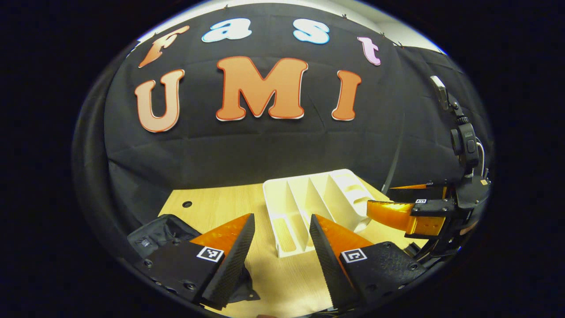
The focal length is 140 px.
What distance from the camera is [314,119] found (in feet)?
2.117

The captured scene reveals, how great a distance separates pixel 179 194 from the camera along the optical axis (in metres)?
0.633

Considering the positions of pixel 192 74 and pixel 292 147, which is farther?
pixel 292 147

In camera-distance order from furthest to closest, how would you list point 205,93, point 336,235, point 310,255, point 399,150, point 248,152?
point 399,150 > point 248,152 > point 205,93 > point 310,255 > point 336,235

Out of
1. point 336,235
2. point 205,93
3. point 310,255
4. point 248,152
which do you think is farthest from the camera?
point 248,152

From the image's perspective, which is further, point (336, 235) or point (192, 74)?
point (192, 74)

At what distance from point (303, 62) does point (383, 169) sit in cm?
111.9

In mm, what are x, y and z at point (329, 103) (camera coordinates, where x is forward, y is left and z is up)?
(613, -238, 330)

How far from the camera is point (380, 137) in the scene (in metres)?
0.821

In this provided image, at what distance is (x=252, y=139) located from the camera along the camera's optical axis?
629 millimetres

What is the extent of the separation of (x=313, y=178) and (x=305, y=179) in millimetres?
30

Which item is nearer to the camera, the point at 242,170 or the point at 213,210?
the point at 213,210

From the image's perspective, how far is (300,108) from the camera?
59.5 cm

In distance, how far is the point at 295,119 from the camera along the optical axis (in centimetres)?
62.4

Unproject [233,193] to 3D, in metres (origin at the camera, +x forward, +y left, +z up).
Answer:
(0.687, 0.247, -0.182)

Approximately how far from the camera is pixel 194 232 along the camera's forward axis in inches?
15.57

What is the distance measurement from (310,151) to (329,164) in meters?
0.173

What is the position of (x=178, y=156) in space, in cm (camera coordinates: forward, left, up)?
(57.9, 51.5, 3.3)

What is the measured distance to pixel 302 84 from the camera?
54.3 cm

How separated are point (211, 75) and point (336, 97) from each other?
598 mm

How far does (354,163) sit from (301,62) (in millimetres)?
761

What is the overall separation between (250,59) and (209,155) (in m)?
0.537

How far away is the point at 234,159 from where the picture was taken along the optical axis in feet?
2.170
